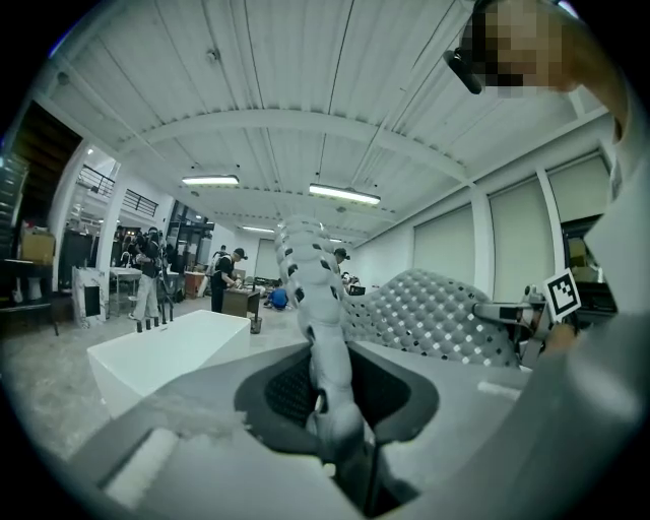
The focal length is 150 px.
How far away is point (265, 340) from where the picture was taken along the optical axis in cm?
226.4

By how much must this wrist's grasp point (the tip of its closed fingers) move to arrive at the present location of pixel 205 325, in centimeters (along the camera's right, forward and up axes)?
(-124.6, 111.3, -57.6)

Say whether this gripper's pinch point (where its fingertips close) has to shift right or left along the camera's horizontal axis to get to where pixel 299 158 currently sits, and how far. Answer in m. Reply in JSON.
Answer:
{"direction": "left", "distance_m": 0.455}

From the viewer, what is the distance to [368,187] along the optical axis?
2556 millimetres

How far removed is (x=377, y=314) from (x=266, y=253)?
536.7 centimetres

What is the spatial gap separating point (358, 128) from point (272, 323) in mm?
3705

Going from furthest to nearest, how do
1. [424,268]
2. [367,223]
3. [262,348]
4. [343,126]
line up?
[367,223], [424,268], [262,348], [343,126]

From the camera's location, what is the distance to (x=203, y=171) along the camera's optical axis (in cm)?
213.9

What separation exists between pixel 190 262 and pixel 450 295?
23.624 feet

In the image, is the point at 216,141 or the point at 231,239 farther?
the point at 231,239

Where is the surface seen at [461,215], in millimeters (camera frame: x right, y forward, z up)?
(2234, 2048, 797)

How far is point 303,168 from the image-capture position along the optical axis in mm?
2202

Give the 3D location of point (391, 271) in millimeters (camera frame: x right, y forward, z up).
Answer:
(1562, 3679, -223)

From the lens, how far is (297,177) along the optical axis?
2.465 m

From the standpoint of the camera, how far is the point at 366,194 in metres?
2.286

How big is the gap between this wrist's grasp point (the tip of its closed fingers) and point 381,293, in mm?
269

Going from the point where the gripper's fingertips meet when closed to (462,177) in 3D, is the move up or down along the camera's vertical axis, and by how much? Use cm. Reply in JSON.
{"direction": "up", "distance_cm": 120.8}

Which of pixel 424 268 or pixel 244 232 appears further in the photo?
pixel 244 232

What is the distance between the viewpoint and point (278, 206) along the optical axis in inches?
148.64

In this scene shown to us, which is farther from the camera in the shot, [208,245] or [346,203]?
[208,245]

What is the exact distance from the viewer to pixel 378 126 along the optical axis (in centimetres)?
130.2

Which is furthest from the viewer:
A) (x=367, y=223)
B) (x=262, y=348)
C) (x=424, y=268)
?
(x=367, y=223)

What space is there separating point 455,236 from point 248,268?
5853mm

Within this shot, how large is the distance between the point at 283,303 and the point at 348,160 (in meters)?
3.841

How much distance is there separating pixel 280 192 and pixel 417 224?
3033 millimetres

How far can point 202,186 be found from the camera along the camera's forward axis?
8.709 feet

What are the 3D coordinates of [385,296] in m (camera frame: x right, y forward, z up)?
(0.131, 0.340, -0.078)
